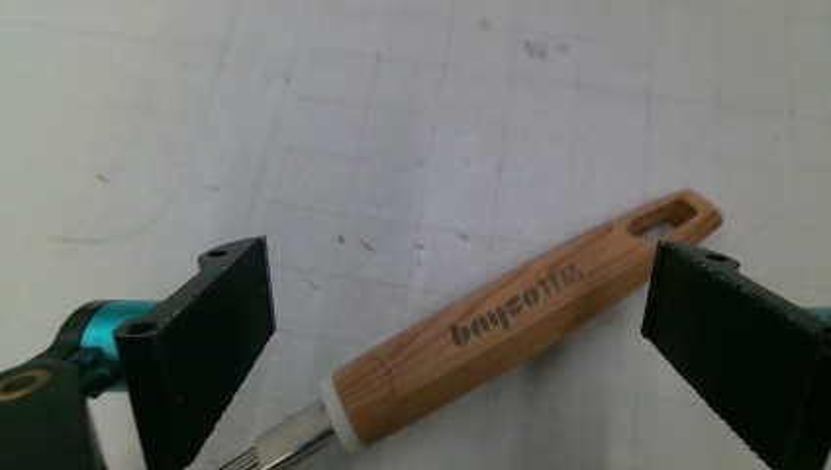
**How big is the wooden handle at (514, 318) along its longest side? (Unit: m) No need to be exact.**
Around 0.12 m, longest side.

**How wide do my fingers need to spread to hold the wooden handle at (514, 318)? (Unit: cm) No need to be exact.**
Around 2 cm, I'd say.

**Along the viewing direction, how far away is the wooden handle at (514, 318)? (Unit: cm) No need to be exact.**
The wooden handle at (514, 318) sits about 11 cm away.

